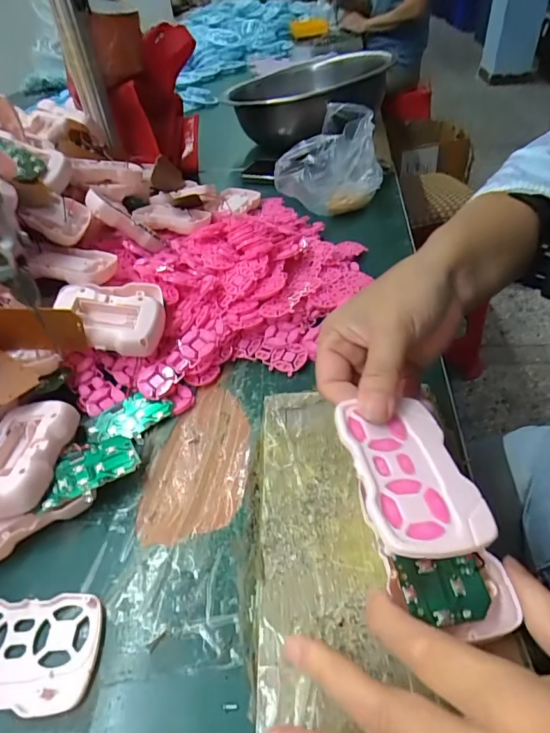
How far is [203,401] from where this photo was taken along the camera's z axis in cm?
36.5

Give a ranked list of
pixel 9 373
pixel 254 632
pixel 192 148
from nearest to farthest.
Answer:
1. pixel 254 632
2. pixel 9 373
3. pixel 192 148

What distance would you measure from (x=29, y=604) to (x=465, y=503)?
0.24m

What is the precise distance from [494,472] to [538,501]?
0.07 m

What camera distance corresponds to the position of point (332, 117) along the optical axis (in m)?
0.62

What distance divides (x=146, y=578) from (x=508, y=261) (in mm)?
306

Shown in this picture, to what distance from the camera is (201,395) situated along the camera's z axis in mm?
370

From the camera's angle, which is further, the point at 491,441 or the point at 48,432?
the point at 491,441

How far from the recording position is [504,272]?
298 mm

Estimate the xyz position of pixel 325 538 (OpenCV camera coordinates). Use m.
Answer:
(0.028, 0.095, 0.244)

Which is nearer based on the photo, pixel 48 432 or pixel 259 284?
pixel 48 432

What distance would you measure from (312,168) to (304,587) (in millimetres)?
506

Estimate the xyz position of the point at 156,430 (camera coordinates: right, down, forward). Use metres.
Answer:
(-0.092, 0.050, 0.342)

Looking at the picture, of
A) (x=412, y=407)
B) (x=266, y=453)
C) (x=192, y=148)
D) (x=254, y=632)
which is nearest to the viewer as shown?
(x=254, y=632)

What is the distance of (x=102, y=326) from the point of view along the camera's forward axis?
367 mm

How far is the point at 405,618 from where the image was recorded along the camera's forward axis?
0.597 ft

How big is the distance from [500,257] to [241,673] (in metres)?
0.29

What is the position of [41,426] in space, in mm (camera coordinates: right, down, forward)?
(-162, 42, 308)

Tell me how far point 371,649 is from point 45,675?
0.17m

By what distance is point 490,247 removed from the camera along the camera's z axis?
11.27 inches

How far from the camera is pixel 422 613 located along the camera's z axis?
19.5cm

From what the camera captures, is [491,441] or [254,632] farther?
[491,441]

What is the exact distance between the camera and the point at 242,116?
709mm
